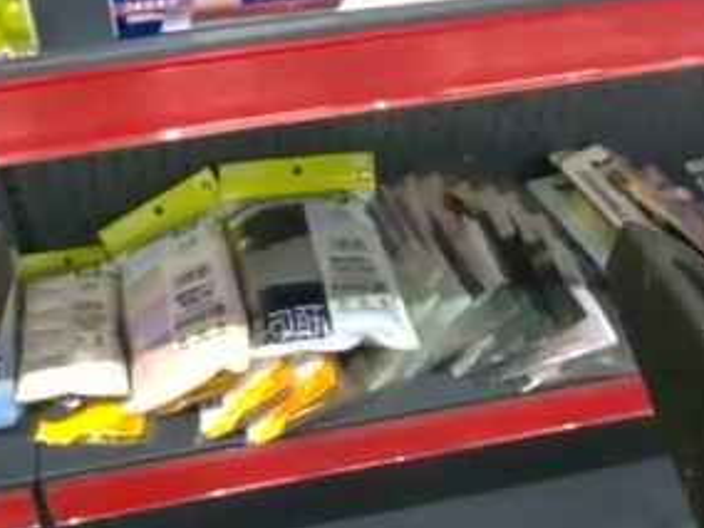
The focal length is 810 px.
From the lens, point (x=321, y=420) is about 27.9 in away.
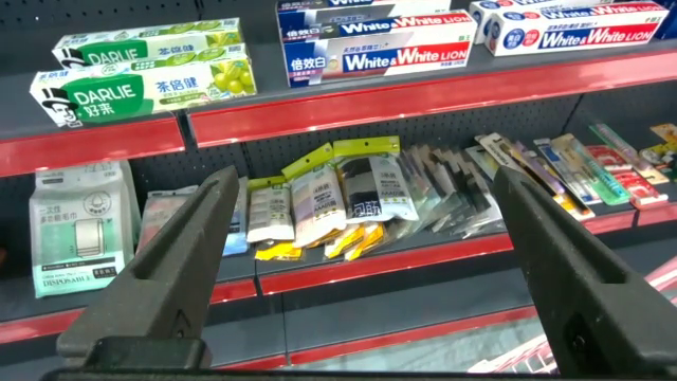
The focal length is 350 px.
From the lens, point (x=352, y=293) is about 40.8 in away.
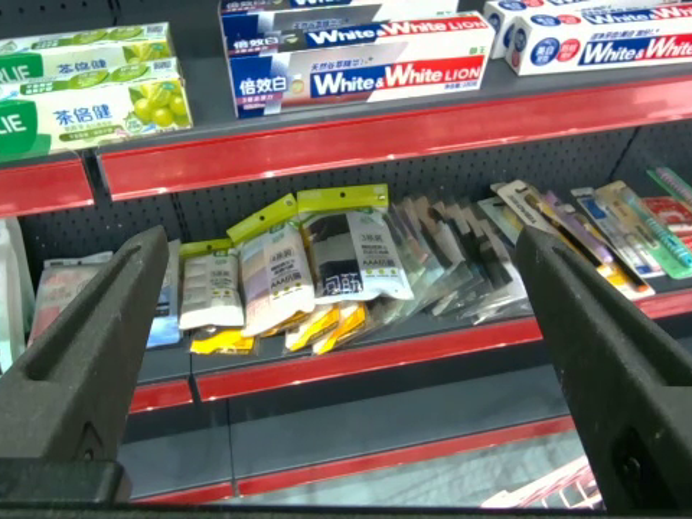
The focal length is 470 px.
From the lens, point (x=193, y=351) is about 27.8 in away.
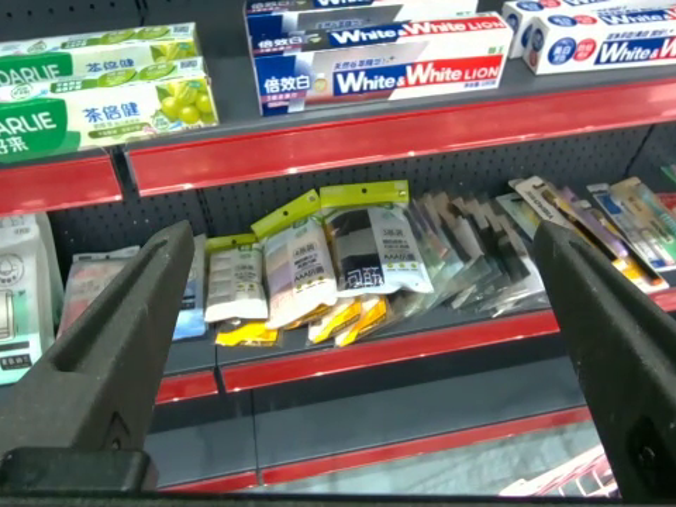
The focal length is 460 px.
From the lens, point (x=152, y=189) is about 15.6 in away.
